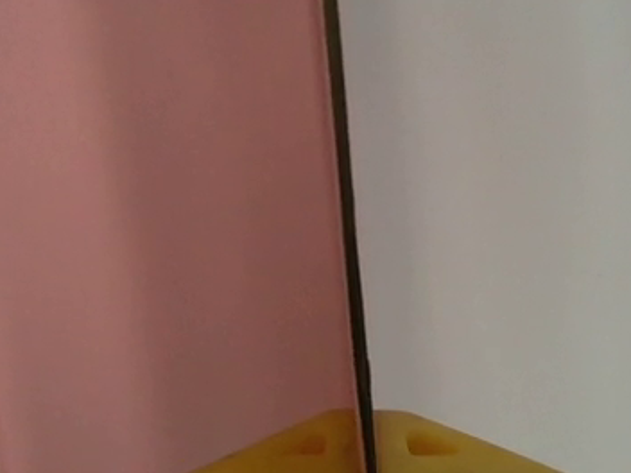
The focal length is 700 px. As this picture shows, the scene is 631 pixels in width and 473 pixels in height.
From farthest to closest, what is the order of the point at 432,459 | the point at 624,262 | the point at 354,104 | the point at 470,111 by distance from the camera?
the point at 624,262 > the point at 470,111 > the point at 354,104 > the point at 432,459

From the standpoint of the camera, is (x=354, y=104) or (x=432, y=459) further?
(x=354, y=104)

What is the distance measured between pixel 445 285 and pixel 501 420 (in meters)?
0.066

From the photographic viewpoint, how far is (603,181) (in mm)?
351

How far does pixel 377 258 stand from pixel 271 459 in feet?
0.603

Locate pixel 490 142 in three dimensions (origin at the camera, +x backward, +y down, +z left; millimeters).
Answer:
(-300, -41, -76)

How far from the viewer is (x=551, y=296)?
0.321 metres

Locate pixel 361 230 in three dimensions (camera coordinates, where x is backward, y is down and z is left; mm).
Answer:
(-256, -3, -17)

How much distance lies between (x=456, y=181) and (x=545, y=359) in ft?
0.314

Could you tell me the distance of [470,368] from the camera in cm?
28.8

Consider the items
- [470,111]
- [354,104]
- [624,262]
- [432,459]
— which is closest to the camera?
[432,459]

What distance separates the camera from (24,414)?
0.191 meters

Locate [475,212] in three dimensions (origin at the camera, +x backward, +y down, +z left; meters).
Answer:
(-0.292, -0.010, -0.068)

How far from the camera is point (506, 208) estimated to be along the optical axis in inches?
11.99

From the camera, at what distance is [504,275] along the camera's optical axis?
30.2cm

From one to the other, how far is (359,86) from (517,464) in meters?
0.198

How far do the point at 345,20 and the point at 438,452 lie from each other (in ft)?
0.662

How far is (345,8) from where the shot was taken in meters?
0.254

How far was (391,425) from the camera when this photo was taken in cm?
8.9

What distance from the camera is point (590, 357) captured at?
0.338 m

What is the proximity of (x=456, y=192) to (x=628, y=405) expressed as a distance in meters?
0.162

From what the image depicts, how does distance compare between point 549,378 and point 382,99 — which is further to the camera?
point 549,378

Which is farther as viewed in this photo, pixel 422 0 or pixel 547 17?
pixel 547 17
